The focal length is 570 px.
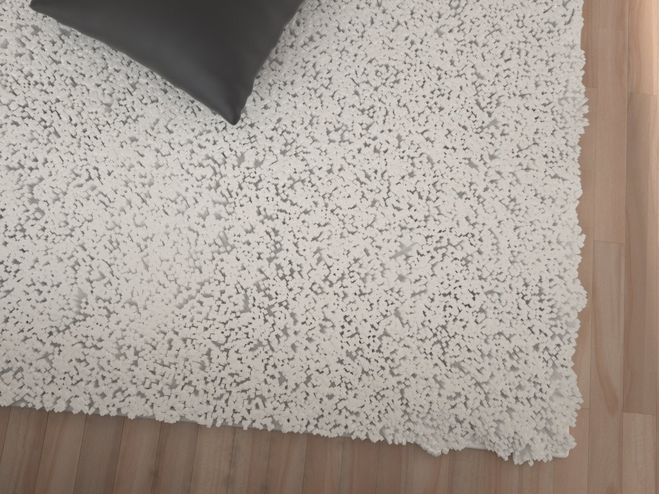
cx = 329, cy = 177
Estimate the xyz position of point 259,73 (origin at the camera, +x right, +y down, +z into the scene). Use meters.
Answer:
(-0.18, -0.26, 1.44)

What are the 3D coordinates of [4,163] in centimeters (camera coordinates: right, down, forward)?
(-78, -3, 135)

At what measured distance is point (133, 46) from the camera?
1.30m

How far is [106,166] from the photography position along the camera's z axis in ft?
4.51

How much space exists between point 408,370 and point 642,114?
93 cm

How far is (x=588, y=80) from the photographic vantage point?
60.7 inches

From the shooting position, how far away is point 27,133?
1367 mm

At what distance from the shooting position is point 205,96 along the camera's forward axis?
130 cm

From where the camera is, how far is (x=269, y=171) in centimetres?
140

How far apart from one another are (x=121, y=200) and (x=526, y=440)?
1120mm

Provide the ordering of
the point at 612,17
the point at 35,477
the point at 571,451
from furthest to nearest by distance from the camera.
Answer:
the point at 612,17 → the point at 571,451 → the point at 35,477

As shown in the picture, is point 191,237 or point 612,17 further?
point 612,17

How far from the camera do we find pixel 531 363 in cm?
137

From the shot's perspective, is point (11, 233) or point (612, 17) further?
point (612, 17)

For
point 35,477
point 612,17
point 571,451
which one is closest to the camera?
point 35,477

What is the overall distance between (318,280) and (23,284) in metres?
0.68

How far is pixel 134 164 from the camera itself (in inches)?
54.4

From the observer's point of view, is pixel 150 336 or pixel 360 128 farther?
pixel 360 128

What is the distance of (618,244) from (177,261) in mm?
1120

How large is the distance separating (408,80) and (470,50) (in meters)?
0.19

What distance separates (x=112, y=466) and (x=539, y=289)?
3.61 feet

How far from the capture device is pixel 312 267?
138cm

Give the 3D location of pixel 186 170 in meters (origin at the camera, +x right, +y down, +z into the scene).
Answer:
(-0.35, -0.02, 1.39)
